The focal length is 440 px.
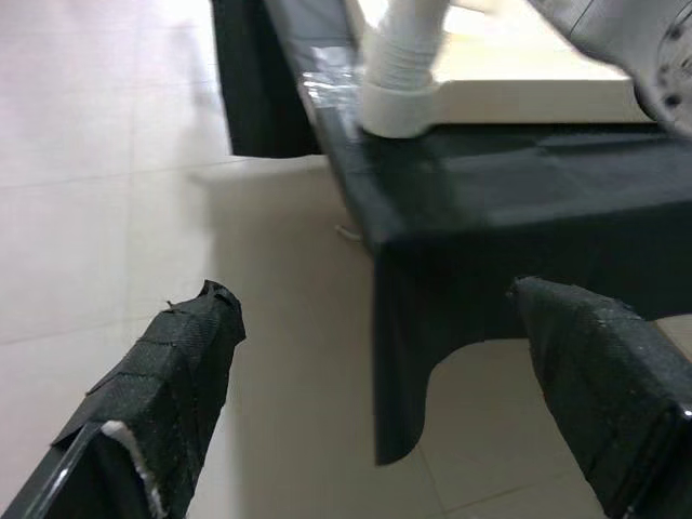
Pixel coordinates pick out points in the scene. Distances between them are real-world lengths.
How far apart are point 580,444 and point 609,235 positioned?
22.9 cm

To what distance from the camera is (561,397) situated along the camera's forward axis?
83mm

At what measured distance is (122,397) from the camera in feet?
0.206

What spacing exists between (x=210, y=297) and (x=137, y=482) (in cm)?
3.8

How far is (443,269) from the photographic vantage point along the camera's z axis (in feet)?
0.824

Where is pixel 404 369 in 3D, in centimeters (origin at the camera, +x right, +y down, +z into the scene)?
(3.3, 6.6, 26.3)

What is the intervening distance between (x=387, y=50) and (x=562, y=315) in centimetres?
23.5

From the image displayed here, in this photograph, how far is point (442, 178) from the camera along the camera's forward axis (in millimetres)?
275

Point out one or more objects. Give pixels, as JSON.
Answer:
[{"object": "black cloth", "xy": [433, 324]}]

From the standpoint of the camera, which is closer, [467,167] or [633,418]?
[633,418]

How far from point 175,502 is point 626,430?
0.071m

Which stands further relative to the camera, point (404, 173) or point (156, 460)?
point (404, 173)

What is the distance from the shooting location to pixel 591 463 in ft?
0.243

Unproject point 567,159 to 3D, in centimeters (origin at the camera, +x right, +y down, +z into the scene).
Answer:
(14.8, -6.8, 29.9)

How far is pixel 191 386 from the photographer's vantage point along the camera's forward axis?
0.246 feet

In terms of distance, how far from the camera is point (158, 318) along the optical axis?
8.3cm

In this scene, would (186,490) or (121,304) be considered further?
(121,304)

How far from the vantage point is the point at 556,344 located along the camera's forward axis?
85mm
